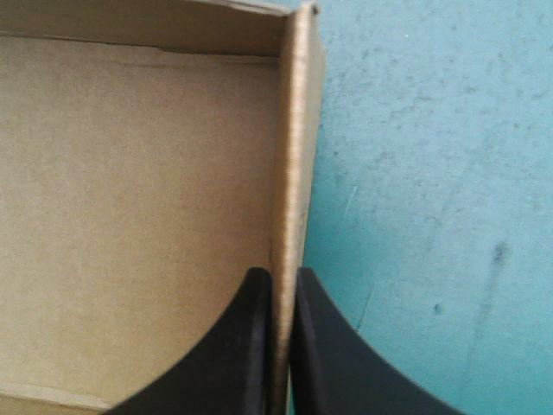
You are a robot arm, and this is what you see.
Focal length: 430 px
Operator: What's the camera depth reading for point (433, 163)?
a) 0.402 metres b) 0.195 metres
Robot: b)
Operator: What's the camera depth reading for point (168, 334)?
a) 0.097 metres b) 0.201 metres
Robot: b)
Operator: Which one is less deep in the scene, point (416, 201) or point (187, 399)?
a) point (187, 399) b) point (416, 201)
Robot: a)
